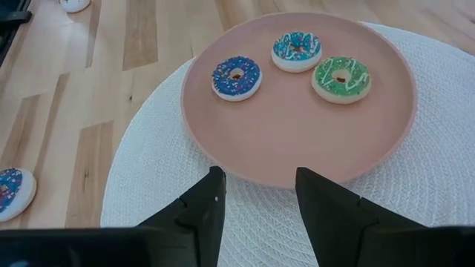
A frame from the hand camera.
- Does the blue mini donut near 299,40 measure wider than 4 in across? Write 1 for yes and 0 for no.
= 0
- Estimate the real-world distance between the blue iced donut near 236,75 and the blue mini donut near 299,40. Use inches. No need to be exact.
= 3
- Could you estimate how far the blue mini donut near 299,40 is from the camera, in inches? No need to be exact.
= 9
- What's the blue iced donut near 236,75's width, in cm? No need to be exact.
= 5
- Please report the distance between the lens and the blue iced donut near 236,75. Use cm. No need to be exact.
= 23
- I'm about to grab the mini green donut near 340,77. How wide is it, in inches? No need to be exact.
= 2
